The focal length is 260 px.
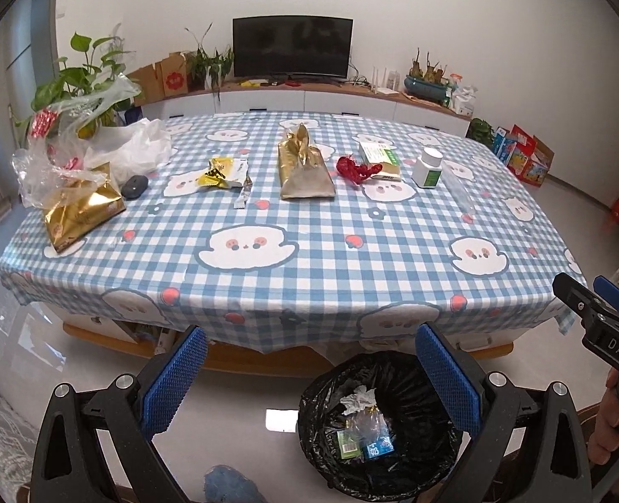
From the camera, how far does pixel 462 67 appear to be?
126.7 cm

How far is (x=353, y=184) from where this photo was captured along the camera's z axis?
424 millimetres

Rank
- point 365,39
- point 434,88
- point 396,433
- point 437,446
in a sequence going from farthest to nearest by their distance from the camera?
point 434,88 > point 365,39 > point 396,433 > point 437,446

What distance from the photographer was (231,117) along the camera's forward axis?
2.068 feet

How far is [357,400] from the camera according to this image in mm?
494

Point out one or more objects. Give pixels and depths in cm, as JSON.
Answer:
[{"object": "table", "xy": [312, 275], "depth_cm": 29.4}]

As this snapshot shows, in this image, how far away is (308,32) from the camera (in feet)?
3.778

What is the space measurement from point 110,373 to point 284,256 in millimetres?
730

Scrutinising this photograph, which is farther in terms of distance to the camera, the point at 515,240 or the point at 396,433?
the point at 396,433

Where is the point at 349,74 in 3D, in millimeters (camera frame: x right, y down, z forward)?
(262, -1173, 1424)

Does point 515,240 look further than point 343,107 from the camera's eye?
No

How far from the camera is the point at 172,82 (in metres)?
1.208

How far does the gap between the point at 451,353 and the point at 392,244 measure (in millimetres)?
267

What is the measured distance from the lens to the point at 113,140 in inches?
15.99

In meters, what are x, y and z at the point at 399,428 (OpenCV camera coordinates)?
(0.219, 0.430, 0.500)

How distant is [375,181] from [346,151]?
11.8 cm

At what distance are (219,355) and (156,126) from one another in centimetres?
52.7

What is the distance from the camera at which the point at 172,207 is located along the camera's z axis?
36.3cm
